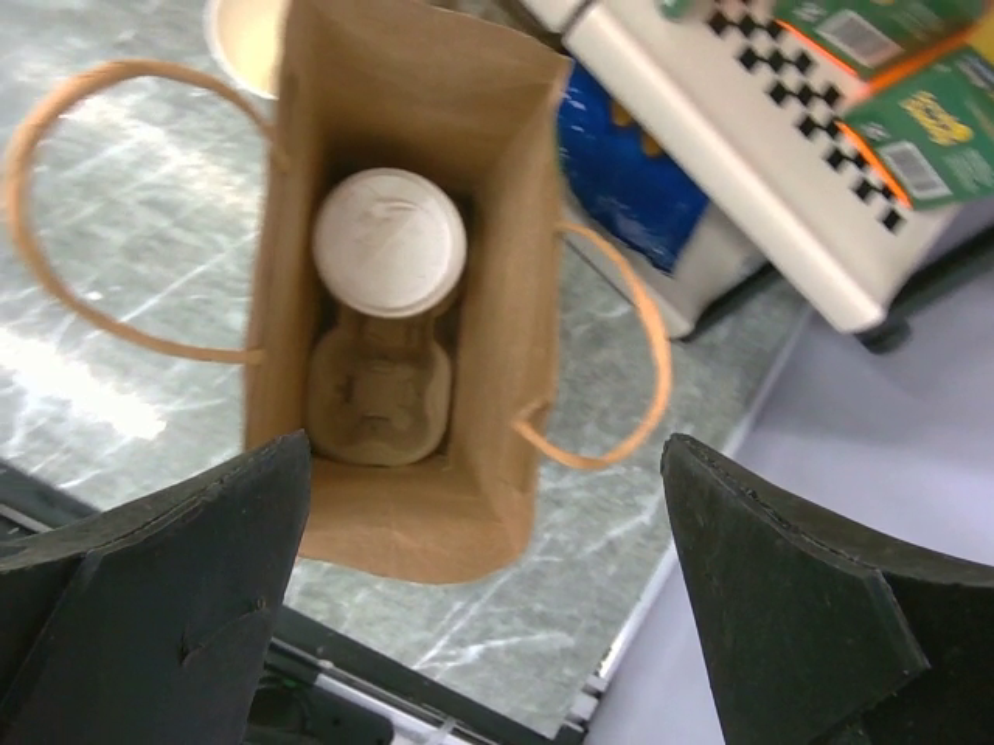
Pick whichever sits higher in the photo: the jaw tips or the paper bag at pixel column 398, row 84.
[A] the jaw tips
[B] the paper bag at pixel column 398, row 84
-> B
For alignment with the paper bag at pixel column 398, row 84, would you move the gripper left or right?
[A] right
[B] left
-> B
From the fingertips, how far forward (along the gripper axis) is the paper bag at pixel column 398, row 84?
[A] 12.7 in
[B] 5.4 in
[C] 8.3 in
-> C
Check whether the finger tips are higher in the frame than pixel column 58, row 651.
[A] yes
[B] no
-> A
